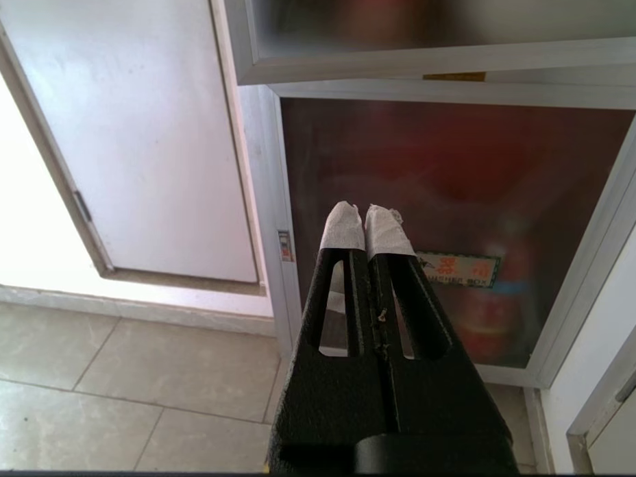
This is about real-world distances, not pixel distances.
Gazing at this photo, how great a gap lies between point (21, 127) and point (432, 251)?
1017 mm

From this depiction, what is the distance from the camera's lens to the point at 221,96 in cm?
96.1

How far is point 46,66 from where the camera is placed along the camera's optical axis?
998mm

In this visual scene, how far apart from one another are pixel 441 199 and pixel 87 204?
0.985 m

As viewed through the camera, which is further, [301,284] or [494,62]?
[301,284]

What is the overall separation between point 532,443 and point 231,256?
0.909 meters

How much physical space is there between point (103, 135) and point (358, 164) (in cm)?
68.6

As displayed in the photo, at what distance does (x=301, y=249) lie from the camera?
0.912m

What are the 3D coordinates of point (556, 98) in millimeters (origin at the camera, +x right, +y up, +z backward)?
(341, 200, -625)

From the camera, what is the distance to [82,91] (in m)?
1.020

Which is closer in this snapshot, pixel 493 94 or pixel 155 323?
pixel 493 94

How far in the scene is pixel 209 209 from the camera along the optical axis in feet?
3.841

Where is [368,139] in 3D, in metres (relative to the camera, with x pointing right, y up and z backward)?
(0.083, 0.162, -0.728)

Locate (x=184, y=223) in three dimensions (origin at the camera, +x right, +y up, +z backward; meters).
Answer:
(-0.367, 0.040, -1.221)

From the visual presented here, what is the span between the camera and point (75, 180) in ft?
3.938

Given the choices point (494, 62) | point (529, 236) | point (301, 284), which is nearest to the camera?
point (494, 62)

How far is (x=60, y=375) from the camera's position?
1.327 m

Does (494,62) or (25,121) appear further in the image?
(25,121)

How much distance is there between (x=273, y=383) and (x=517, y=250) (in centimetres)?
79.3

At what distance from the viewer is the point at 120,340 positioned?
141.5 centimetres

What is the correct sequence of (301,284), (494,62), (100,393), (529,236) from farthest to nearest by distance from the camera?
(100,393) → (301,284) → (529,236) → (494,62)

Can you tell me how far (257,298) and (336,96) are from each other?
2.499ft

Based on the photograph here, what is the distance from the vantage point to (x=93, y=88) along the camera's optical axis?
1.012m
